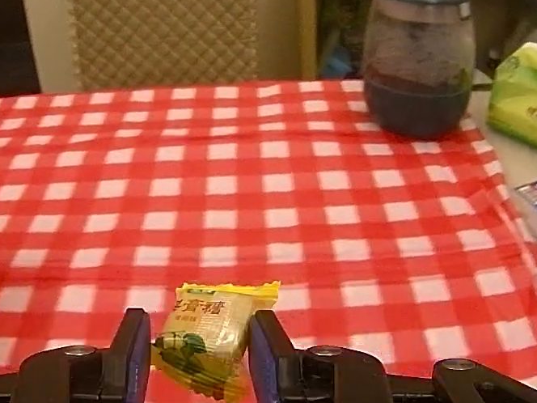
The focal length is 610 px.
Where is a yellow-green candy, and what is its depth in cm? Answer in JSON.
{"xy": [209, 337], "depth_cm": 14.2}
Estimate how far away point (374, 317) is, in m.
0.433
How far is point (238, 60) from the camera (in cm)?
137.5
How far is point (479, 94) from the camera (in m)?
0.745
